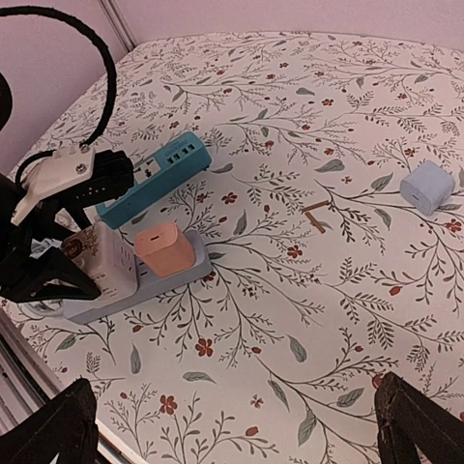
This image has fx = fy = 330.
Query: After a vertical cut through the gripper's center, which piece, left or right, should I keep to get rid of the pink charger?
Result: right
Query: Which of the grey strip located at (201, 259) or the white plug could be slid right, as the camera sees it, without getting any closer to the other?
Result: the grey strip
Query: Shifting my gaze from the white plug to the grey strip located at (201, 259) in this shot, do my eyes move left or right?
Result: right
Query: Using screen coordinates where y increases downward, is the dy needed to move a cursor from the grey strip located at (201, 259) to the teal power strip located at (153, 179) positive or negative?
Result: negative
